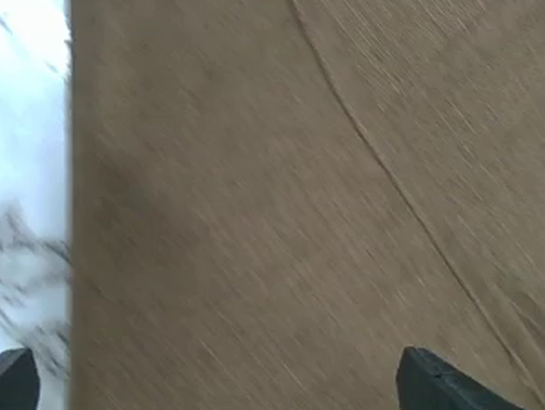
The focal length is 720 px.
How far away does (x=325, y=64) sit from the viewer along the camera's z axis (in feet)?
0.79

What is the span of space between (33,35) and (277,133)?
8.1cm

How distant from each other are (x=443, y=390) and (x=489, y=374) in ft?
0.54

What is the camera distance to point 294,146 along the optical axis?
9.43 inches

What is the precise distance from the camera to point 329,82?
242mm

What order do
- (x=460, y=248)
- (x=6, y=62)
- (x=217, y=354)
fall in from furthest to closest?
(x=460, y=248), (x=217, y=354), (x=6, y=62)

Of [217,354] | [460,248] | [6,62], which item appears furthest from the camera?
[460,248]

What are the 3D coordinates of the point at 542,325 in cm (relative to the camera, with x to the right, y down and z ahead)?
(10.2, 4.6, 27.0)

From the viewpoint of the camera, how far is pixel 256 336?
0.24m

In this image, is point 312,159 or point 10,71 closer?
point 10,71

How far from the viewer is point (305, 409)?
24.7 centimetres

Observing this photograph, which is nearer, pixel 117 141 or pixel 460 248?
pixel 117 141

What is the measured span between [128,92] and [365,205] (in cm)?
8.7

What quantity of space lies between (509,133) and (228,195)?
104 mm

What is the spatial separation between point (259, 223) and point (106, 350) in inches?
2.56

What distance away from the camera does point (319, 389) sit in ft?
0.81

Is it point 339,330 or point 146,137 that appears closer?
point 146,137

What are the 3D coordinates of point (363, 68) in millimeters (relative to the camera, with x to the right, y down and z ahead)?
(30, -45, 244)

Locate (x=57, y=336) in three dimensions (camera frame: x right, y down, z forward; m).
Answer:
(-0.070, 0.042, 0.226)

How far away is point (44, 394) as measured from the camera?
0.741ft

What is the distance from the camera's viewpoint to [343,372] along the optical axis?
0.25 meters

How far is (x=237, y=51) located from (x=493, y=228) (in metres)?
0.11

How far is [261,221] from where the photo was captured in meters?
0.24
